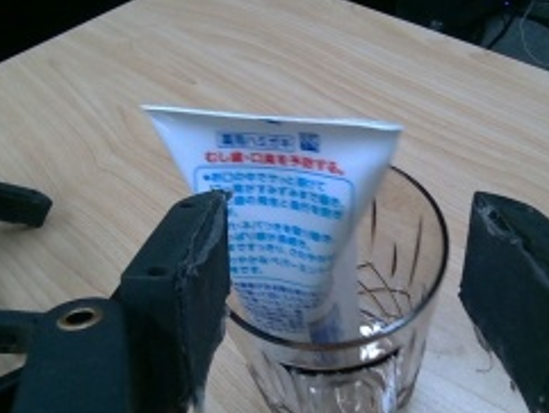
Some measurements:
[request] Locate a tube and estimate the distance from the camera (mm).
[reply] [285, 222], 127 mm
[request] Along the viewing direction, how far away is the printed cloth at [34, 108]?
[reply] not in view
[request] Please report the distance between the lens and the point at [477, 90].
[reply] 355 mm
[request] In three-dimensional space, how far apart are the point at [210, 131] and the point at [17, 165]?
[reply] 291 mm
